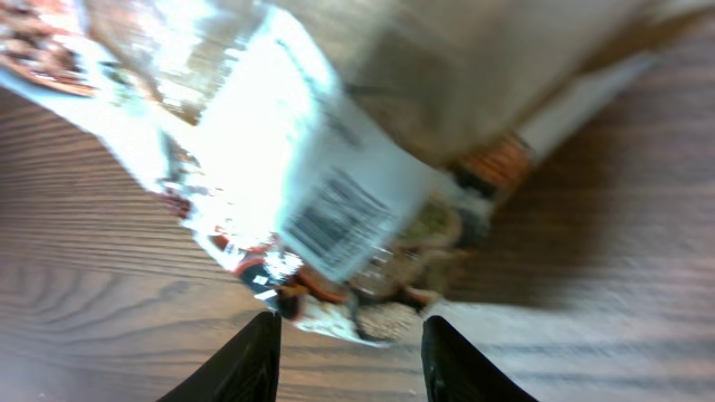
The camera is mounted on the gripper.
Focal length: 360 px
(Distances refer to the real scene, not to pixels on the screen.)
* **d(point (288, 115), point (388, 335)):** 61 mm.
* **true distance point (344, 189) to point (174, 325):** 141 mm.
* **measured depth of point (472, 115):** 86 mm.
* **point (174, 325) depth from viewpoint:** 172 mm.
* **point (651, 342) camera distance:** 89 mm.
